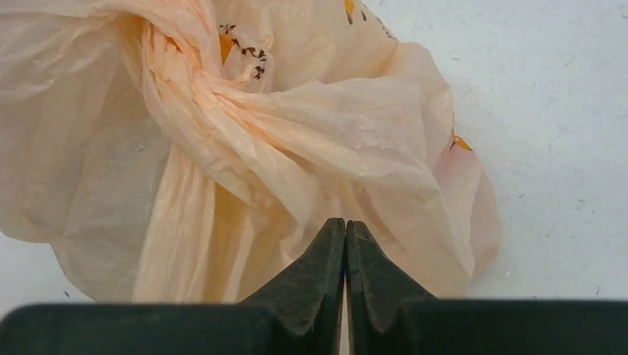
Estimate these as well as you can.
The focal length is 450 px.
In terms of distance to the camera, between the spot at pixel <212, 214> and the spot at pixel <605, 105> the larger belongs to the spot at pixel <605, 105>.
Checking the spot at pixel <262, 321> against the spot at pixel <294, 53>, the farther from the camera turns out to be the spot at pixel <294, 53>.
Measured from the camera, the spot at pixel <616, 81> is 29.6 cm away.
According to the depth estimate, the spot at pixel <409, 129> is 15.5 cm from the camera.
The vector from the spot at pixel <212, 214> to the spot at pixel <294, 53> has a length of 6.9 cm.
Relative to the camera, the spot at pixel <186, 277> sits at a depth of 14.9 cm.
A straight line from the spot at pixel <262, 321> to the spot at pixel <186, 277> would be 12.4 cm long.
